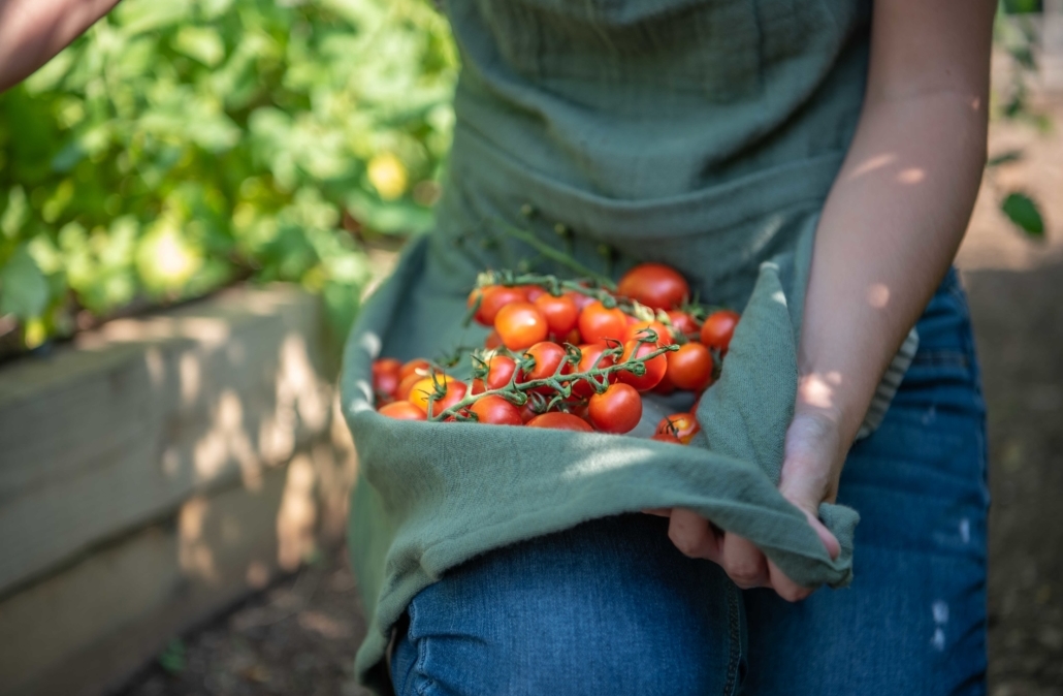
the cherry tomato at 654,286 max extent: 4.0 cm
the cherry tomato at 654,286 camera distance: 80.6 cm
